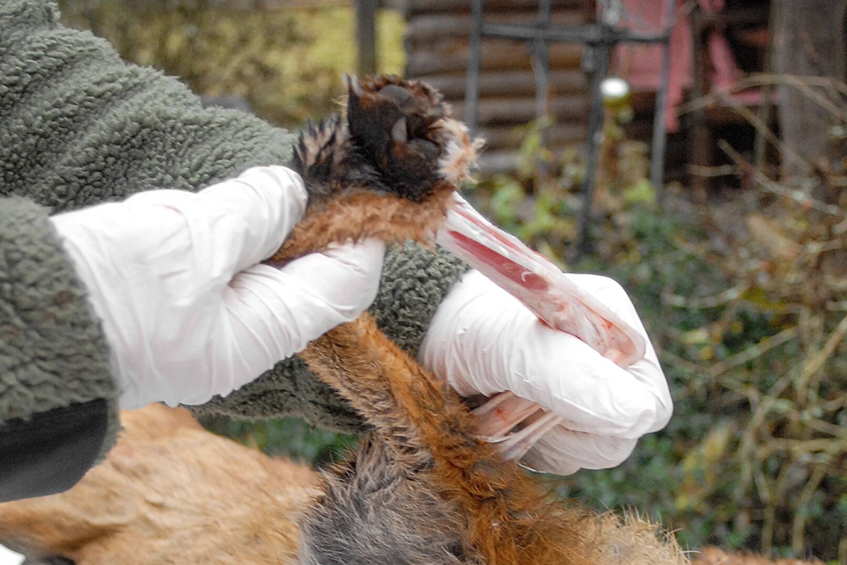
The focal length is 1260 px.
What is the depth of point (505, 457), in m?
0.720
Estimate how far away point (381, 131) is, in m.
0.630
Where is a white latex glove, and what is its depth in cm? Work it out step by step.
Position in the image: (211, 284)
Opposite edges: (89, 294), (379, 271)
Span in the image = √((379 - 89)² + (294 - 271)²) = 291 px
Actual span ≈ 14.0 cm
Distance = focal length · actual span / span in the image = 1260 · 14.0 / 291 = 60.6 cm
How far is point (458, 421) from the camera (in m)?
0.707
